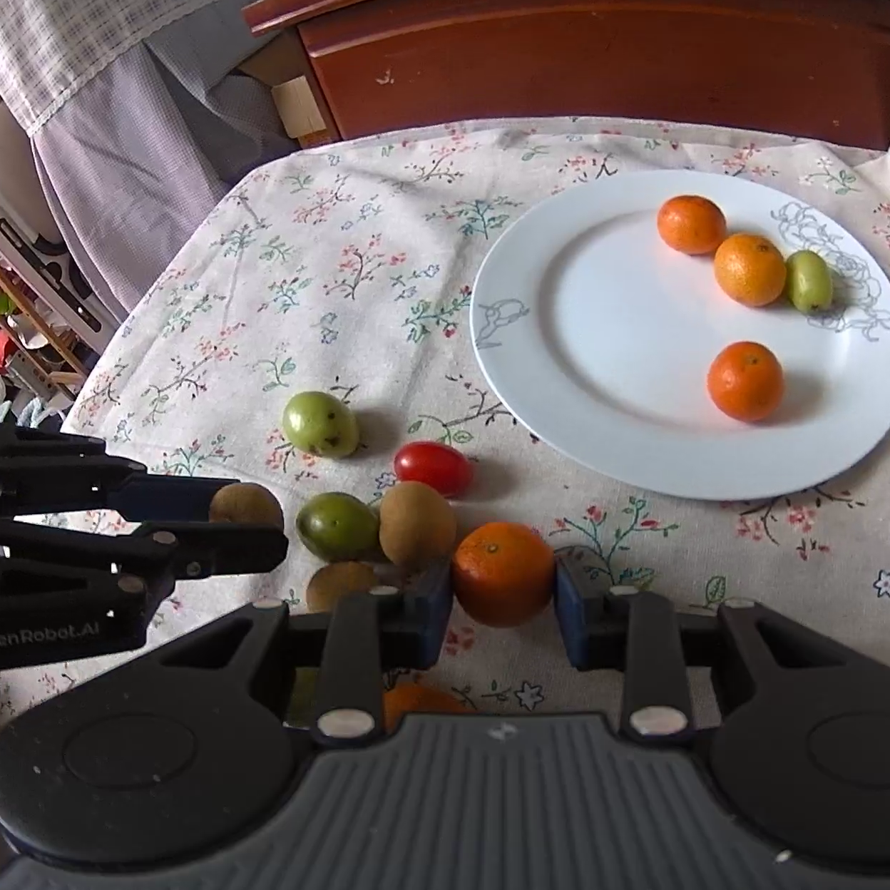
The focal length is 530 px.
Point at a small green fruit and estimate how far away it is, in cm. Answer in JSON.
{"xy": [809, 281], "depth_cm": 19.8}
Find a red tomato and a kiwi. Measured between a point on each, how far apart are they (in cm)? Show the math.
Red tomato: pixel (432, 466), depth ~ 19.4 cm
Kiwi: pixel (418, 523), depth ~ 17.5 cm
Difference across the image ~ 1.8 cm
Depth difference = 19.4 - 17.5 = 1.9 cm
Distance = sqrt(difference across the image**2 + depth difference**2) = sqrt(1.8**2 + 1.9**2) = 2.6 cm
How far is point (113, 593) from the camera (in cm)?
9.8
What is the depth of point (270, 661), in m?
0.073
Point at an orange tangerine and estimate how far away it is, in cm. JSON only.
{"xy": [503, 571], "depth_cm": 13.1}
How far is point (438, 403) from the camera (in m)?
0.228
